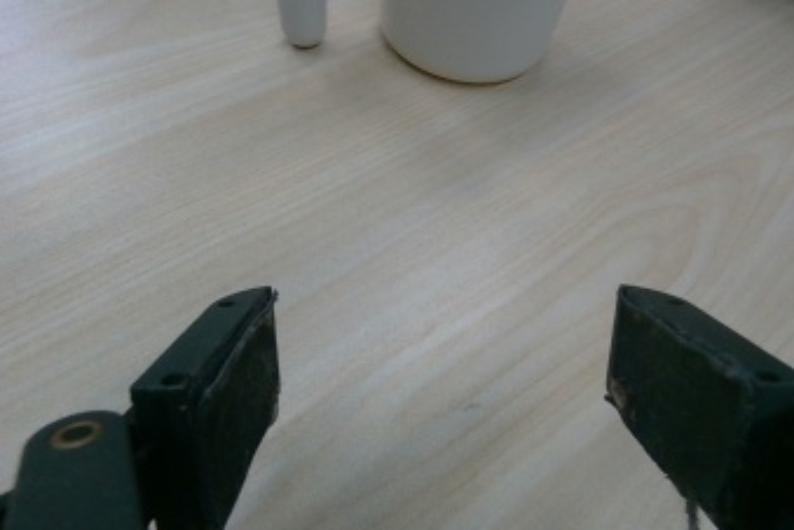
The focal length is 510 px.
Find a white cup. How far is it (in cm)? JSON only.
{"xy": [471, 36], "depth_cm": 18.1}
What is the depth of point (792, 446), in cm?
6.3
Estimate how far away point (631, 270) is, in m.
0.158
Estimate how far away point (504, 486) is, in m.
0.119
